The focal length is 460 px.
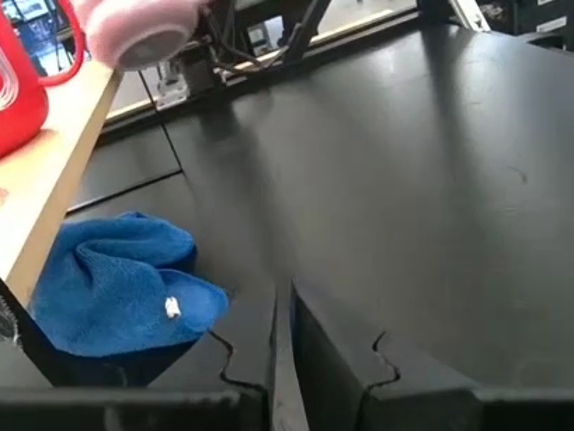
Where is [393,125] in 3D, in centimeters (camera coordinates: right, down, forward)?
(10.4, -8.9, 46.2)

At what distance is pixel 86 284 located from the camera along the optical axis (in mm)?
313

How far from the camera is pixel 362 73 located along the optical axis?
1.979 ft

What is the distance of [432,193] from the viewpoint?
0.355 meters

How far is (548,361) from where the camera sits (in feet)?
0.735

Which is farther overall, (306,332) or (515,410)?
(306,332)

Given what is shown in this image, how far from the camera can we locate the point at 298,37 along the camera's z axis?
0.698 m

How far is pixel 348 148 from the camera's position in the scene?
1.474 ft

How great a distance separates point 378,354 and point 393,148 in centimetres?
37.6

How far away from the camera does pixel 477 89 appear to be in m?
0.474

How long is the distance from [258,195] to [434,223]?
16.3cm

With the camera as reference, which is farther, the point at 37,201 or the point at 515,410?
the point at 37,201

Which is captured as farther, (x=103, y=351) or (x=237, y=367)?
(x=103, y=351)

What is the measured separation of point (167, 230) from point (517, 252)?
258 mm

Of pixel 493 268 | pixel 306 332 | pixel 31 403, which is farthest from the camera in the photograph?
pixel 493 268

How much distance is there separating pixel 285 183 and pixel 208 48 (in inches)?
14.21

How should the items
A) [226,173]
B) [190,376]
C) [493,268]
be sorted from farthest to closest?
[226,173]
[493,268]
[190,376]

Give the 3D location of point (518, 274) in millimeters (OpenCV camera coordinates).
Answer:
(130, 33, 271)

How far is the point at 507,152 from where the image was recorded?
1.220 ft

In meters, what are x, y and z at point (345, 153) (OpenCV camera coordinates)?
(0.055, -0.059, 0.443)

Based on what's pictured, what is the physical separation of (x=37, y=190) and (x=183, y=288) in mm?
162

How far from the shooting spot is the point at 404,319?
266mm
